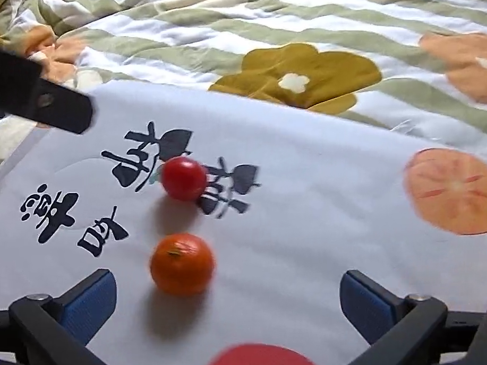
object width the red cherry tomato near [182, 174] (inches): 1.3
